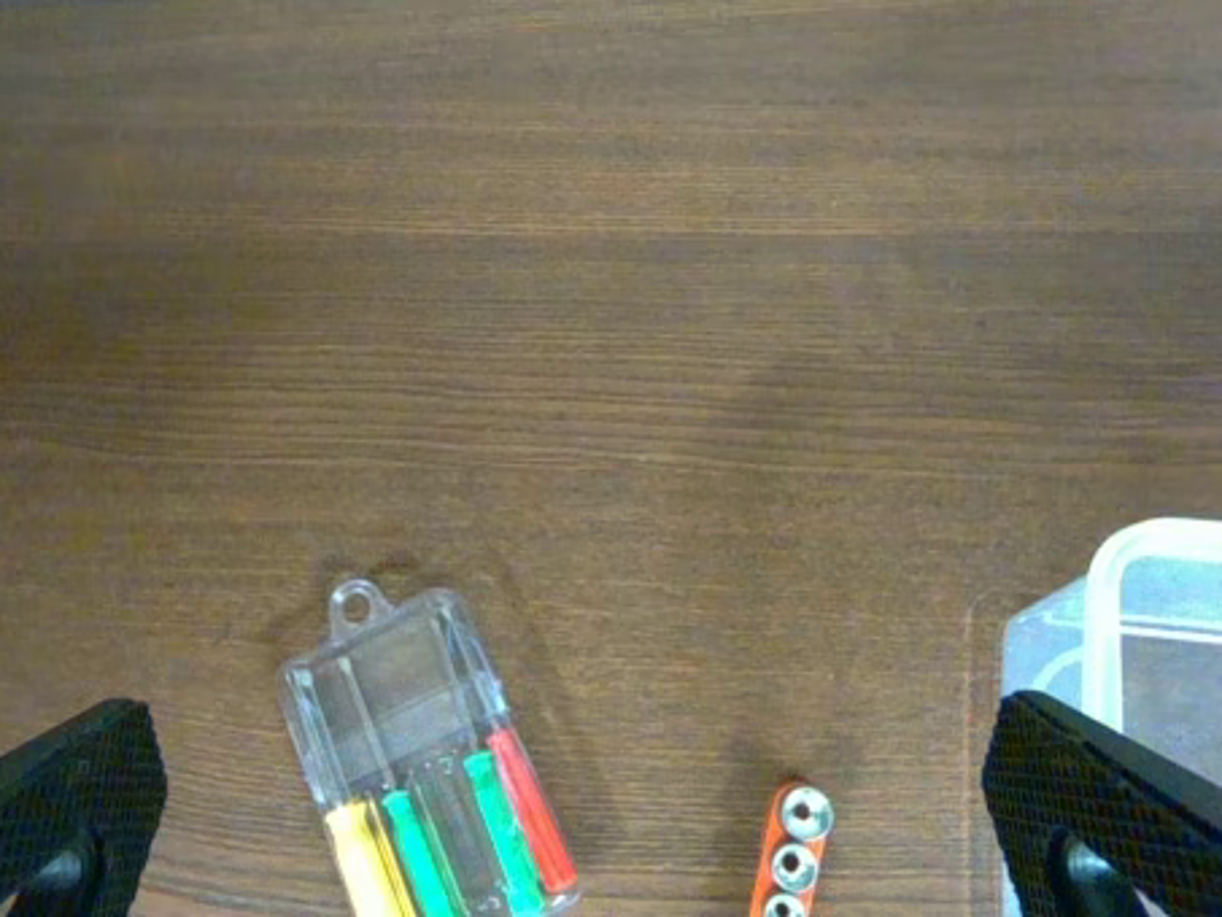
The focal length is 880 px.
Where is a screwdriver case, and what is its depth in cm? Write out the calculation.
Location: (443, 826)
Opposite edges: (315, 796), (510, 726)
Size in the image = √((510 − 315)² + (796 − 726)²) = 207 px
Physical size ≈ 7.3 cm
Distance = focal length × physical size ÷ size in the image = 880 × 7.3 ÷ 207 = 31.0 cm
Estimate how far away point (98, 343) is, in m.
0.38
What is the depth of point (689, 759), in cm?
30.4
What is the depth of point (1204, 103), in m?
0.37
